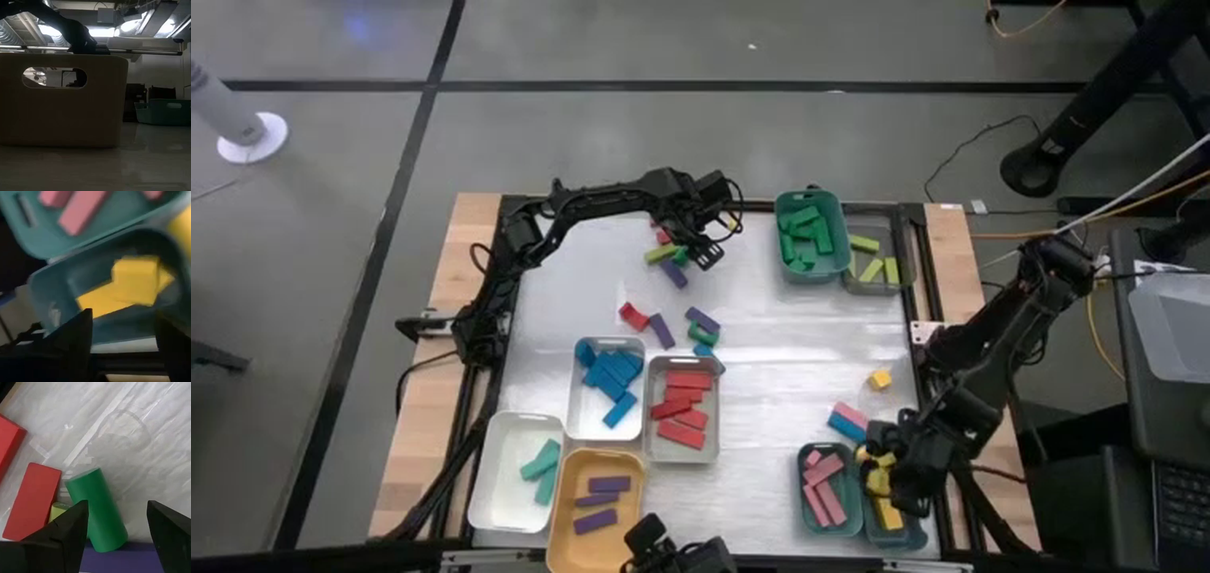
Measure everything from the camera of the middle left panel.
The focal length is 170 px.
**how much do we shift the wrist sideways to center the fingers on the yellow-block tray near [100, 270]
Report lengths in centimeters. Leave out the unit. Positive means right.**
-2

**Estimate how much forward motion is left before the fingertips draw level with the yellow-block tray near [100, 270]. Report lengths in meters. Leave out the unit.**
0.10

